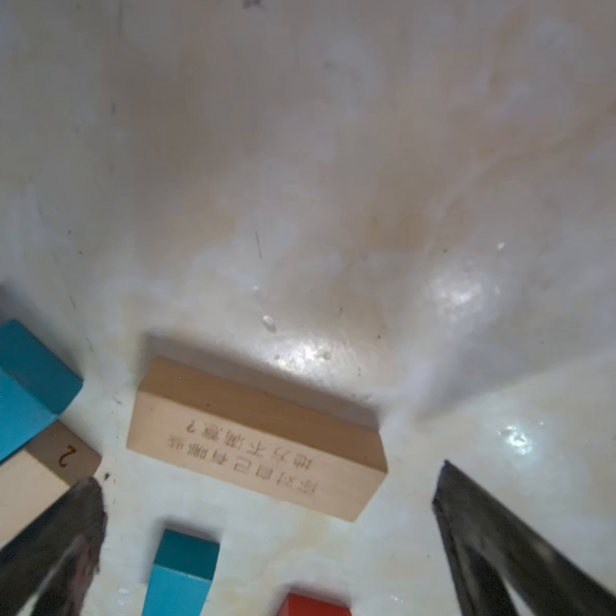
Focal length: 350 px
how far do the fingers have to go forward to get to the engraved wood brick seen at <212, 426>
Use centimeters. 1.1 cm.
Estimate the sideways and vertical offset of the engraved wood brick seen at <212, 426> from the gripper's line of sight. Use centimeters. 1.8 cm to the left / 1.2 cm up.
